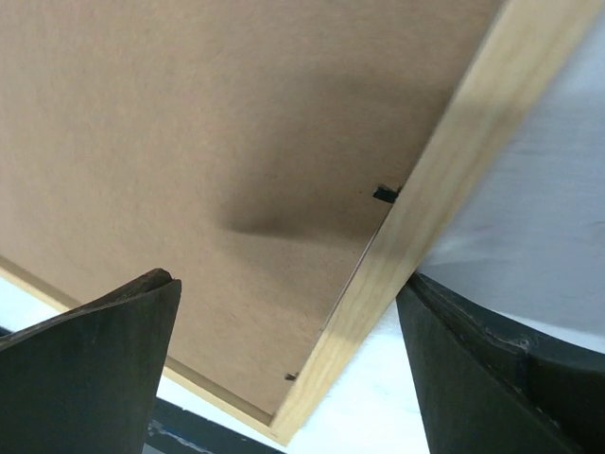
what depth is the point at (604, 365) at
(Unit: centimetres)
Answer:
6.2 cm.
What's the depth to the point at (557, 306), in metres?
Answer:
0.132 m.
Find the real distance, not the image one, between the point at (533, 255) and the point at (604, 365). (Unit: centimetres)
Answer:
6.8 cm.
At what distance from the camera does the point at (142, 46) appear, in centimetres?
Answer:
13.1 cm.
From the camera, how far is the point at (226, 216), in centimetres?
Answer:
16.3 cm.
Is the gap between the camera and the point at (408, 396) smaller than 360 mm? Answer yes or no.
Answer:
Yes.
